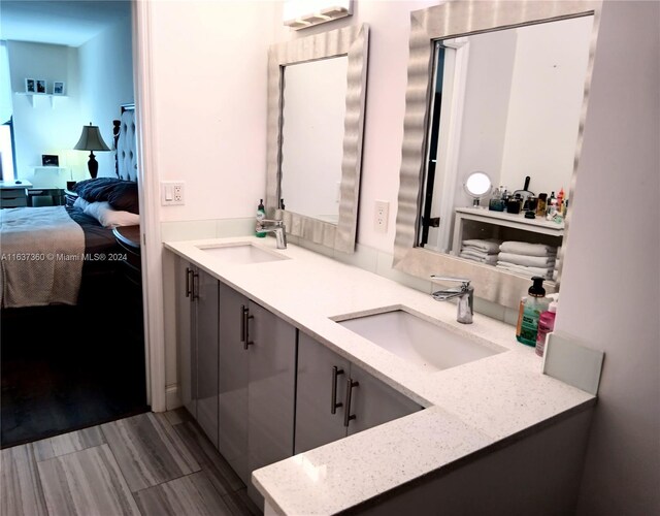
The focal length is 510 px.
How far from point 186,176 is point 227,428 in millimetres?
1181

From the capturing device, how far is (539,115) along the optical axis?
1.45 m

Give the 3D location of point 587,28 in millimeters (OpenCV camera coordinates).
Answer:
(665, -593, 1322)

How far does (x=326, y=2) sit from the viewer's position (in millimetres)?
2158

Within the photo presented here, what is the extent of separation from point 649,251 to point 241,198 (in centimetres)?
201

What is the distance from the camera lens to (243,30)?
2.49 m

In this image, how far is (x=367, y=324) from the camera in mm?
1662

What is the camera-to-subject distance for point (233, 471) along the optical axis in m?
2.12

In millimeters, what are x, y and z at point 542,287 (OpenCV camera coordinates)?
(596, 82, 1431)

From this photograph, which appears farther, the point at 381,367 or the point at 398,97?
the point at 398,97

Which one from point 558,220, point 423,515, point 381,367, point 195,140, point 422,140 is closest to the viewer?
point 423,515

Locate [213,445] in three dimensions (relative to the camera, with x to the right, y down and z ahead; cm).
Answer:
(-52, 83, 227)

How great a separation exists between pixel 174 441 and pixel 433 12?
6.75ft

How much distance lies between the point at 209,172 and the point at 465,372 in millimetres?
1741

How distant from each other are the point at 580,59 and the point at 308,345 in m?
1.08

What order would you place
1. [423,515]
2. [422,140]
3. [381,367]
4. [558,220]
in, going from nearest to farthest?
[423,515]
[381,367]
[558,220]
[422,140]

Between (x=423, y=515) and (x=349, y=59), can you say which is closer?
(x=423, y=515)

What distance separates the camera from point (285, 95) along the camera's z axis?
8.36 feet

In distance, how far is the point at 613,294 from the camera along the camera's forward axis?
42.0 inches

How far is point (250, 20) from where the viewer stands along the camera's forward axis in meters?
2.50

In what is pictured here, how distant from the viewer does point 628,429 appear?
108 cm

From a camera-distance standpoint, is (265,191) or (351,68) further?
(265,191)

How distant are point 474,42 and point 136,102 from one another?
1502 mm
